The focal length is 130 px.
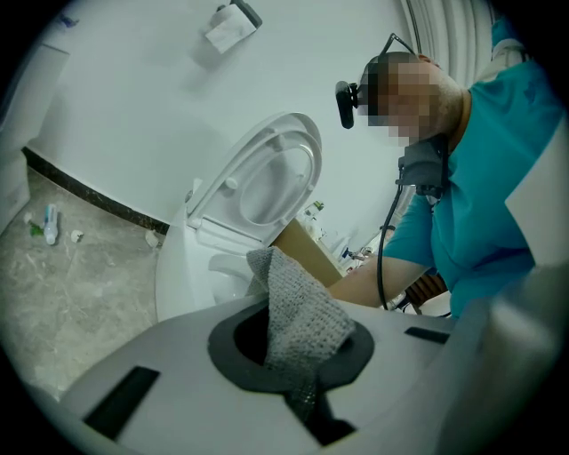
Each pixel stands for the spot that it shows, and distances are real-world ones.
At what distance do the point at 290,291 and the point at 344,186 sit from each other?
1.34 m

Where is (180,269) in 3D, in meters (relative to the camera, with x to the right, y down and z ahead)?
(-0.273, 0.115, 0.292)

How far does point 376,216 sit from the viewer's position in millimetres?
2233

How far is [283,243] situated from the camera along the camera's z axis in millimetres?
654

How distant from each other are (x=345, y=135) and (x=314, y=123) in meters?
0.57

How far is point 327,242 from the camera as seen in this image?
140.1 cm

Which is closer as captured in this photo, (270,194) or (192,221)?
(192,221)

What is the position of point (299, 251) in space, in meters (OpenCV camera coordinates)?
(0.069, 0.115, 0.604)

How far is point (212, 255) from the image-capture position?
384 mm

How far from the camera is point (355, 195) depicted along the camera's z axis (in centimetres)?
140.3

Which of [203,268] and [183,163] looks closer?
[203,268]

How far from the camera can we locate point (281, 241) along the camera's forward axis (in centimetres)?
66.2

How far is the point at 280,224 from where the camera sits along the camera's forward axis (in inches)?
24.31

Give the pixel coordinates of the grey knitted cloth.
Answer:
(302,324)

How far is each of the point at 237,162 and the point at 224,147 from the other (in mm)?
337

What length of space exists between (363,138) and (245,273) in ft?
4.34

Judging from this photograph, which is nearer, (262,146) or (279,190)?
(262,146)

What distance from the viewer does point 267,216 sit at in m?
0.58
